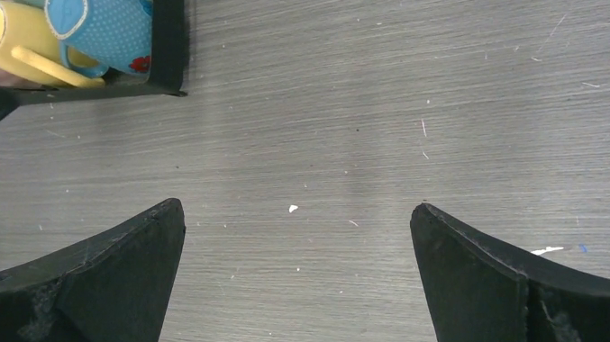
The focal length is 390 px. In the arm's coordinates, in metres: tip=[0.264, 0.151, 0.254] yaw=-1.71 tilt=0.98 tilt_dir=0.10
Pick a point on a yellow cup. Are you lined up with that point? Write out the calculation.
Yellow cup: pixel (10, 38)
Going straight down, the gripper lands at: (384, 199)
Gap right in the picture ~ -0.336 m
Gap up in the picture ~ 0.155 m
Picture right, in the arm's axes = (cos(yaw), sin(yaw)) = (cos(-1.71), sin(-1.71)) = (-0.139, -0.990)
Picture up, in the arm's axes = (-sin(yaw), cos(yaw)) = (0.990, -0.139)
Move = gap right * picture right + gap up * picture up = -0.336 * (-0.139, -0.990) + 0.155 * (0.990, -0.139) = (0.200, 0.311) m
New position = tip + move = (0.264, 0.151) + (0.200, 0.311) = (0.464, 0.462) m
Distance to move = sqrt(0.200**2 + 0.311**2) = 0.370 m
Lined up (within 0.02 m)? 0.370 >= 0.02, so no
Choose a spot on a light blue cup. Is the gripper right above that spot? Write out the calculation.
Light blue cup: pixel (97, 15)
Going straight down, the gripper lands at: (384, 199)
Gap right in the picture ~ -0.230 m
Gap up in the picture ~ 0.162 m
Picture right, in the arm's axes = (cos(yaw), sin(yaw)) = (cos(-1.71), sin(-1.71)) = (-0.139, -0.990)
Picture up, in the arm's axes = (-sin(yaw), cos(yaw)) = (0.990, -0.139)
Move = gap right * picture right + gap up * picture up = -0.230 * (-0.139, -0.990) + 0.162 * (0.990, -0.139) = (0.192, 0.205) m
New position = tip + move = (0.264, 0.151) + (0.192, 0.205) = (0.456, 0.356) m
Distance to move = sqrt(0.192**2 + 0.205**2) = 0.281 m
Lined up (within 0.02 m)? 0.281 >= 0.02, so no
